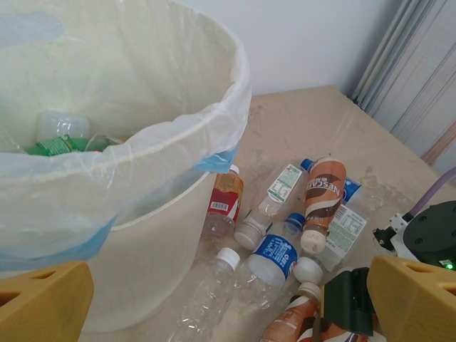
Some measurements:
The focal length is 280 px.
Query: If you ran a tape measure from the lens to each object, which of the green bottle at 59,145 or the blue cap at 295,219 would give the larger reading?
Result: the blue cap
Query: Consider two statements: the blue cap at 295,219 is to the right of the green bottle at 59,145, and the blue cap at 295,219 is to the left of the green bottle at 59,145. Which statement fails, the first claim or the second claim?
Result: the second claim
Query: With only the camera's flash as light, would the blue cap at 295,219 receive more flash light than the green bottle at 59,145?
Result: no
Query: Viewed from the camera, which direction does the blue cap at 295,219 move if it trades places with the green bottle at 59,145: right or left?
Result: left
